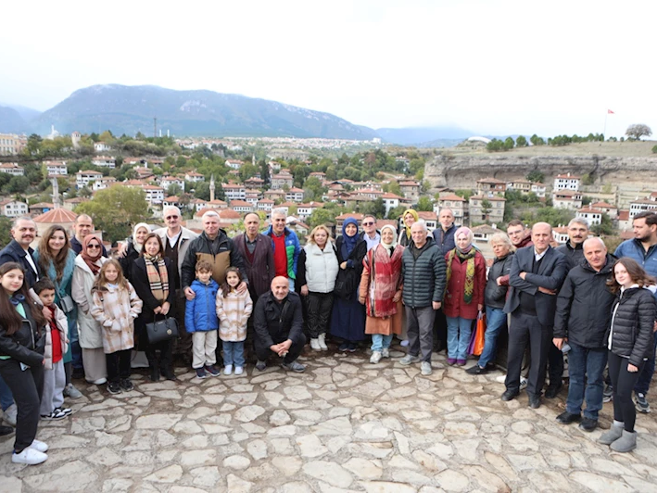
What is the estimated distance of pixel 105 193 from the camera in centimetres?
4948

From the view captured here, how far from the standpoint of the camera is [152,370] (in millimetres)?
3854

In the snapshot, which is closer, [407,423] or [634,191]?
[407,423]

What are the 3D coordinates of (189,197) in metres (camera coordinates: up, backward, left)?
(6.76, -61.96, 19.32)

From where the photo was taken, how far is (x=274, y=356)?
14.0 feet

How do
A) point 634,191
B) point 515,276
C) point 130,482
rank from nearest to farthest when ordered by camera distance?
point 130,482, point 515,276, point 634,191

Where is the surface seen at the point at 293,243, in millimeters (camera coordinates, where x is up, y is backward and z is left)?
(31, -4326, 342)

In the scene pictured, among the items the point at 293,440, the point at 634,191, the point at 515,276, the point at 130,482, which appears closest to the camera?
the point at 130,482

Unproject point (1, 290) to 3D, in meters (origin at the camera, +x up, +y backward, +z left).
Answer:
(-0.25, -2.53, 1.85)

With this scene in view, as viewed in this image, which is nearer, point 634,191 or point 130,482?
point 130,482

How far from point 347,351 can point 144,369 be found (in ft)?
6.27

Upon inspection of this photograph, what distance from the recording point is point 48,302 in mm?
3004

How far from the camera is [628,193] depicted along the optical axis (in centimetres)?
6369

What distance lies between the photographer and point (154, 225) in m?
4.32

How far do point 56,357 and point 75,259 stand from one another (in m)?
0.78

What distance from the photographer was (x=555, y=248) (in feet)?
10.9

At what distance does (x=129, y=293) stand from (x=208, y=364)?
0.92 meters

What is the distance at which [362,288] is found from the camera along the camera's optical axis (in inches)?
168

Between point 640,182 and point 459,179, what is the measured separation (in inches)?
1014

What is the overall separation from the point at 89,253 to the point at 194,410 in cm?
151

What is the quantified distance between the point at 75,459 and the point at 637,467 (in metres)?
3.35

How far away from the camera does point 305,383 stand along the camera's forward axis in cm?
378
